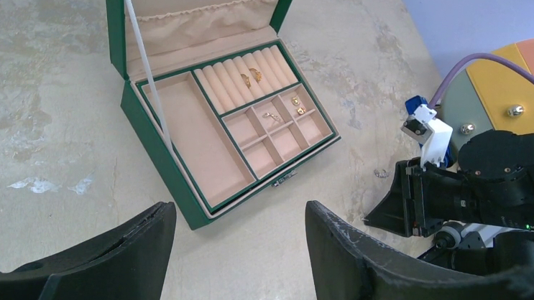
the box lid lateral offset - Left 5.7 cm.
measured depth of the box lid - 32.2 cm.
